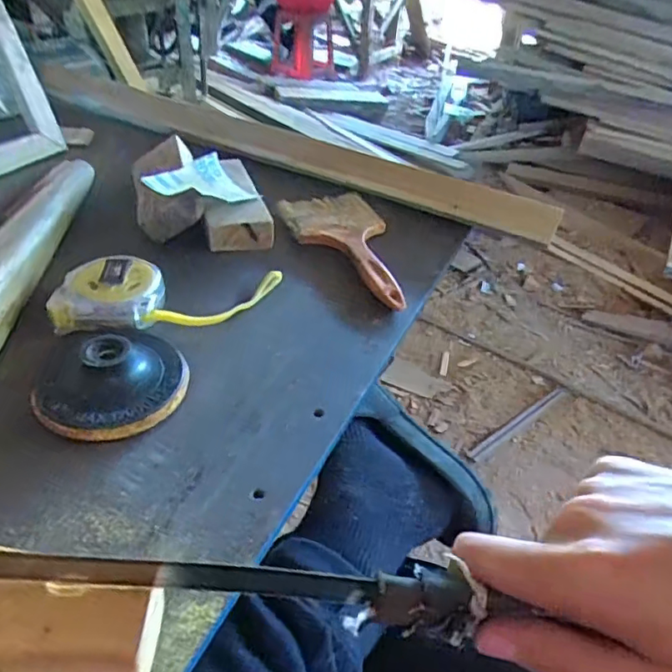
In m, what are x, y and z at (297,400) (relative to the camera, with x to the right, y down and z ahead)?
(-0.026, 0.043, 0.365)

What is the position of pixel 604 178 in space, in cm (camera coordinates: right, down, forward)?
(103.1, -60.4, 212.6)

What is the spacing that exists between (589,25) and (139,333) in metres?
2.201

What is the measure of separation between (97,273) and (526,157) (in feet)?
7.472

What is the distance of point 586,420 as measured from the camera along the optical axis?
4.627 feet

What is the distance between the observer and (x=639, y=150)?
2.008 m

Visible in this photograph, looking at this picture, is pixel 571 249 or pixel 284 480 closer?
pixel 284 480

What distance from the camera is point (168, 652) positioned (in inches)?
9.49

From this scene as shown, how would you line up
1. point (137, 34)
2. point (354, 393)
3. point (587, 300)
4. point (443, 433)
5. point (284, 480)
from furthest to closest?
point (137, 34) → point (587, 300) → point (443, 433) → point (354, 393) → point (284, 480)

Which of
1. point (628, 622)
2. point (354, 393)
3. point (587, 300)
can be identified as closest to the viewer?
point (628, 622)

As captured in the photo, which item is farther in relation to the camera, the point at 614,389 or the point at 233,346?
the point at 614,389

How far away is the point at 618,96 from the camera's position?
199.1cm

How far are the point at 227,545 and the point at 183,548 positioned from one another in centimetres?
2.1

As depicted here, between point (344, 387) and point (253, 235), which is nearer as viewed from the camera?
point (344, 387)

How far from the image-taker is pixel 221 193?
19.80 inches

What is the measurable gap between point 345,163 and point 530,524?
897 millimetres

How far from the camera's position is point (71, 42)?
1503mm

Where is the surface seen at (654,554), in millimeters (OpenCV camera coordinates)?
(106, 73, 184)

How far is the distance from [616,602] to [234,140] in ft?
1.992

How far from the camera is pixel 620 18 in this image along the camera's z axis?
1.928 meters

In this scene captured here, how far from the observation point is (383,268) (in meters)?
0.468

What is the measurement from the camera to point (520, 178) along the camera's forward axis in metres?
2.284

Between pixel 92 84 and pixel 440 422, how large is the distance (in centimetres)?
104.3
